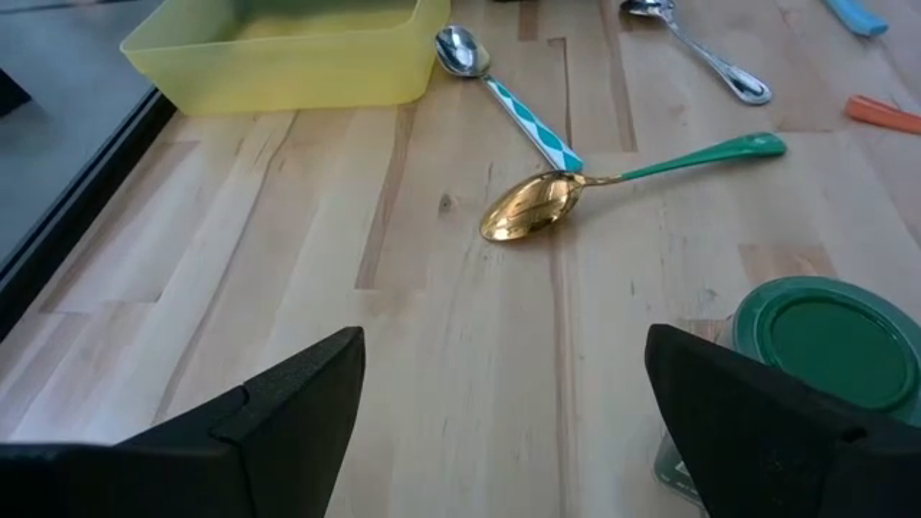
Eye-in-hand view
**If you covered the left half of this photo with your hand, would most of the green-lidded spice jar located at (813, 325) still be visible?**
yes

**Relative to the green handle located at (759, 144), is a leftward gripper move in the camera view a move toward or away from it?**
away from

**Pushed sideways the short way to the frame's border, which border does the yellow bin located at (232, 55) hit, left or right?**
left

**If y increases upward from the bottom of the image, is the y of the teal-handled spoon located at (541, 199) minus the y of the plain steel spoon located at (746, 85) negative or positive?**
negative

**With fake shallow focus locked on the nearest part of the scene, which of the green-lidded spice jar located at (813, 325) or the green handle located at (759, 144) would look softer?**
the green handle

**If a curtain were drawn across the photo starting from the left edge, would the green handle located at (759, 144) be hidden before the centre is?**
no

